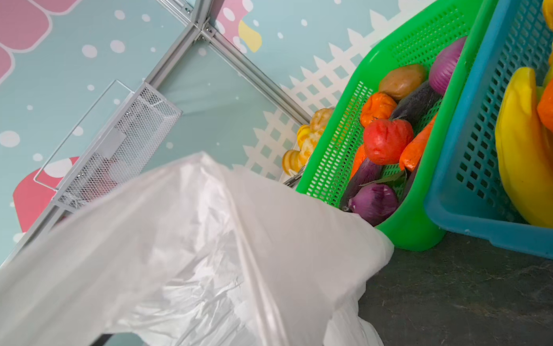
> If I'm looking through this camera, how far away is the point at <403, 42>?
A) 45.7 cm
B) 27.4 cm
A) 45.7 cm
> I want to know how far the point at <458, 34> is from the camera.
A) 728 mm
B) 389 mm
B) 389 mm
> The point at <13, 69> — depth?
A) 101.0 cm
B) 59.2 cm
B) 59.2 cm
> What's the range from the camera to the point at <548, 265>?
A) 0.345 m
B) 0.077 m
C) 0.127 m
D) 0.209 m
D) 0.209 m
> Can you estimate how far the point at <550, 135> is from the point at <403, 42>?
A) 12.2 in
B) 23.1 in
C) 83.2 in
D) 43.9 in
A) 12.2 in
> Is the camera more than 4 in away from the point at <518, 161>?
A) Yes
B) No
A) Yes
